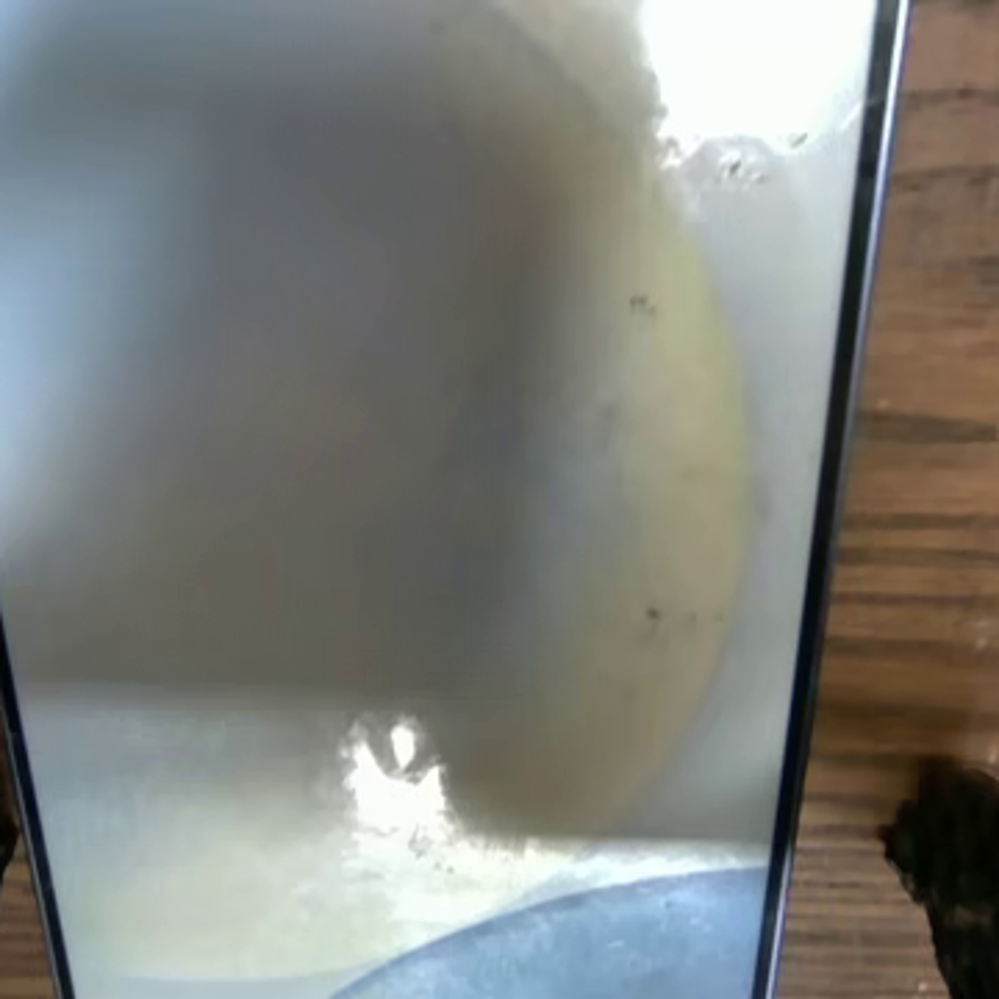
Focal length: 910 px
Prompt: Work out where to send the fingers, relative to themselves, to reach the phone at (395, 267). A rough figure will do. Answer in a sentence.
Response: The three-part move needed to put the fingertips on the phone is 0 centimeters left, 6 centimeters up and 1 centimeter forward.

